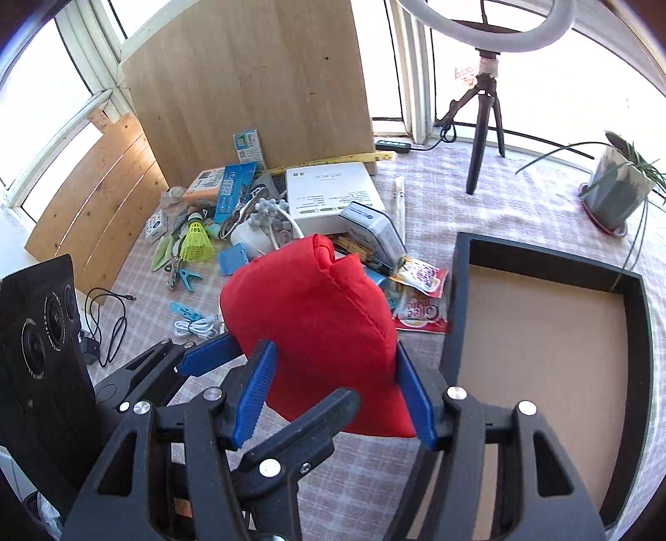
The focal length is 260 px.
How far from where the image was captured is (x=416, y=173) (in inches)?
14.94

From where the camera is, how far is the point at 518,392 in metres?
0.195

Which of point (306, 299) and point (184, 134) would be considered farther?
point (184, 134)

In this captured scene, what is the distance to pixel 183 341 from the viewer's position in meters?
0.320

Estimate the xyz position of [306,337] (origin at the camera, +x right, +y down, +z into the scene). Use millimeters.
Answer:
(-11, 25, 103)

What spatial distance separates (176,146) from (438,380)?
63.6 centimetres

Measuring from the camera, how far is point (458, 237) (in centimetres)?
25.3

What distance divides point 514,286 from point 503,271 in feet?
0.077

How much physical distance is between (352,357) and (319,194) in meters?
0.265

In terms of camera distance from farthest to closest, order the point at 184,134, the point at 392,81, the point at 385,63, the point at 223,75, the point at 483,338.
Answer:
the point at 184,134
the point at 392,81
the point at 385,63
the point at 223,75
the point at 483,338

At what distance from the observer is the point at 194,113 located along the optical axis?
376 mm

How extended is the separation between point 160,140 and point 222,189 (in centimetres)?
27.2

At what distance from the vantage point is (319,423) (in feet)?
0.276

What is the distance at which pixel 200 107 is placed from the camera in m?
0.363

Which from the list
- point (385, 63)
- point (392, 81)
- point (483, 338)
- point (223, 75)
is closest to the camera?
point (483, 338)

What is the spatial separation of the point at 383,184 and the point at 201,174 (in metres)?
0.372

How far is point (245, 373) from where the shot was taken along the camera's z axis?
88 millimetres

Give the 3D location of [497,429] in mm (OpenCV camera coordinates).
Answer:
(51, 48, 57)

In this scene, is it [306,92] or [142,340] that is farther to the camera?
[142,340]

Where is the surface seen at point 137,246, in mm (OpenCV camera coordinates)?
(-474, -75, 483)

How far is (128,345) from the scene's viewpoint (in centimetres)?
34.2

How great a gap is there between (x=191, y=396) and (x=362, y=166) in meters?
0.409

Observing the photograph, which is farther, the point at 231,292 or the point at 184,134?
the point at 184,134
